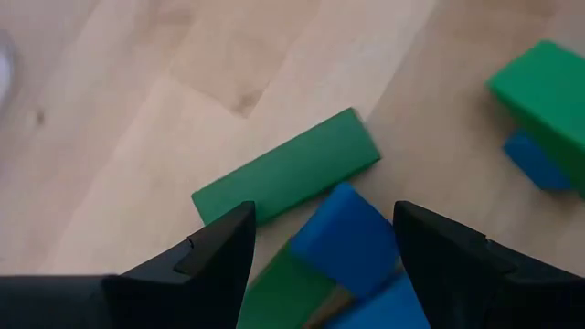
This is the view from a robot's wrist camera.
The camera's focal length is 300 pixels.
Does moving the green block located at (x=332, y=151) leftward, as the camera sees it, eat into the gap between it and the small blue block located at (x=523, y=150)?
no
Shifting the small blue block located at (x=523, y=150) which way, right or left in the camera view, would widen the horizontal gap between it and the green block located at (x=332, y=151)?
right
